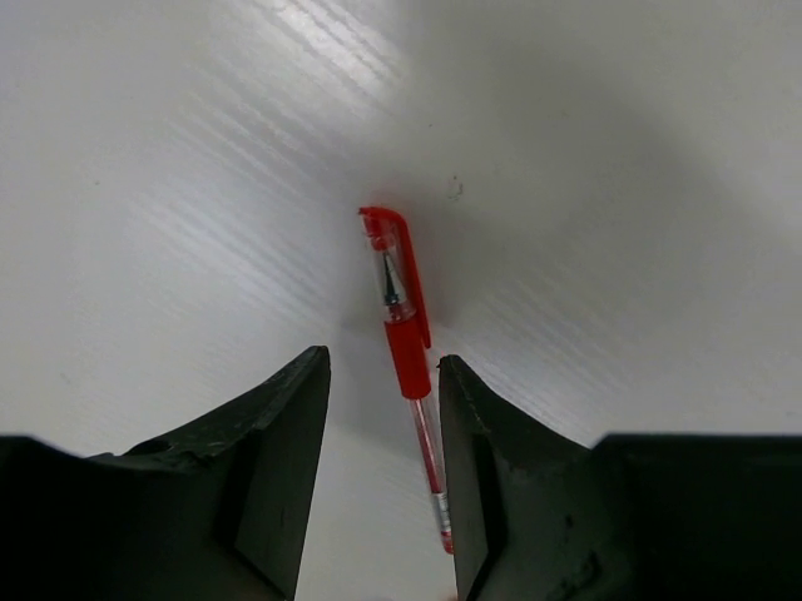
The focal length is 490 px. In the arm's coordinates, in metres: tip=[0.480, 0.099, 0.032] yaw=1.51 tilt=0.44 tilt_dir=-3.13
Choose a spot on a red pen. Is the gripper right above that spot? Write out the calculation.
Red pen: at (402, 326)
Going straight down, the gripper lands at: (383, 342)
Gap right in the picture ≈ 0.006 m
Gap up in the picture ≈ 0.006 m
Picture right, in the arm's axes = (cos(yaw), sin(yaw)) = (cos(1.51), sin(1.51)) = (0.061, 0.998)
Picture up, in the arm's axes = (-sin(yaw), cos(yaw)) = (-0.998, 0.061)
Move = gap right * picture right + gap up * picture up = 0.006 * (0.061, 0.998) + 0.006 * (-0.998, 0.061) = (-0.006, 0.006) m
Goal = tip + move = (0.480, 0.099) + (-0.006, 0.006) = (0.474, 0.105) m
Distance to move = sqrt((-0.006)^2 + 0.006^2) = 0.008 m
Lined up (within 0.02 m)? 0.008 < 0.02, so yes
